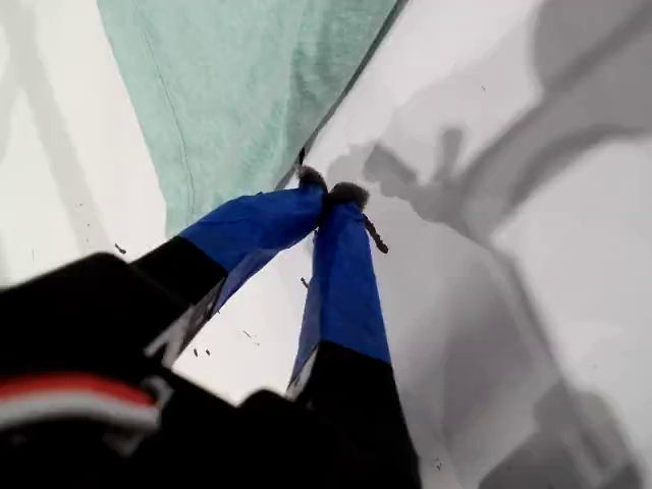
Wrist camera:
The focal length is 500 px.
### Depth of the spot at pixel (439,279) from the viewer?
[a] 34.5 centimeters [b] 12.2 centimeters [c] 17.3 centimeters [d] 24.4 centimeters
c

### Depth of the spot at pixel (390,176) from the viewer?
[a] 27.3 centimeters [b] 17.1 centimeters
b

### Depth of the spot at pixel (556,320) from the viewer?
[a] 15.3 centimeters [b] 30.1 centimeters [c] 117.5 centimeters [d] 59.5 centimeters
a

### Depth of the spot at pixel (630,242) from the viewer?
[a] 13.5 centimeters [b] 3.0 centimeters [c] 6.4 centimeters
a

